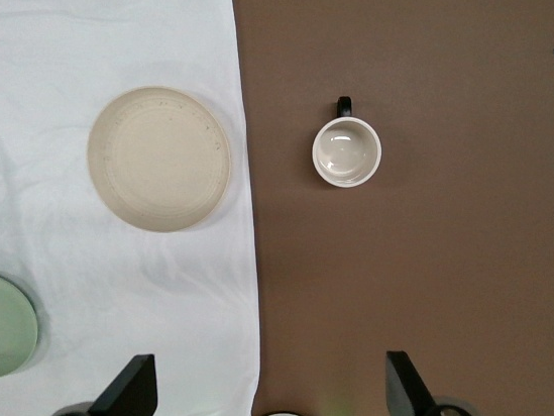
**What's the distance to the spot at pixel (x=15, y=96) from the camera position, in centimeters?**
roughly 64.3 centimetres

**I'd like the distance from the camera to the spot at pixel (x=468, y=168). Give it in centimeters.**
roughly 60.2 centimetres

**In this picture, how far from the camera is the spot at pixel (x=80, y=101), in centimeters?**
roughly 63.6 centimetres

